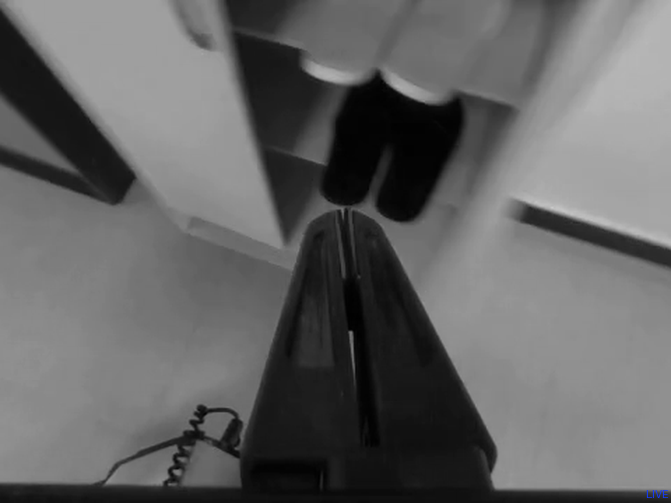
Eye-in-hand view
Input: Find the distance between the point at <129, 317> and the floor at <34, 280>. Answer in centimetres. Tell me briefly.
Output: The 3D distance between the point at <129, 317> and the floor at <34, 280> comes to 25 cm.
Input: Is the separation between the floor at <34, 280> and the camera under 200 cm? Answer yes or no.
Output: yes
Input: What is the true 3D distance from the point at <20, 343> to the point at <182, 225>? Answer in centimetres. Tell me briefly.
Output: As the crow flies, the point at <20, 343> to the point at <182, 225> is 43 cm.
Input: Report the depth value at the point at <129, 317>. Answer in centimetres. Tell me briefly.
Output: The point at <129, 317> has a depth from the camera of 96 cm.
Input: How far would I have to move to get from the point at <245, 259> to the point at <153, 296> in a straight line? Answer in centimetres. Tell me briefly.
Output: The distance separating the point at <245, 259> and the point at <153, 296> is roughly 22 cm.
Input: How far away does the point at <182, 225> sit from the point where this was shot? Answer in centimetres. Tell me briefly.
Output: The range from the camera to the point at <182, 225> is 101 cm.
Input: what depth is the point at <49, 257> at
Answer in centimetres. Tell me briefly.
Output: From the lens, the point at <49, 257> is about 100 cm away.
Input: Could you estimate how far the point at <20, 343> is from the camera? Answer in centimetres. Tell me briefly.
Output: From where the picture was taken, the point at <20, 343> is about 94 cm away.
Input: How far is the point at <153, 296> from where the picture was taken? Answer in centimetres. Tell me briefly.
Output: Relative to the camera, the point at <153, 296> sits at a depth of 97 cm.
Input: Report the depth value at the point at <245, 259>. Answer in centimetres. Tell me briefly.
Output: The point at <245, 259> is at a depth of 99 cm.
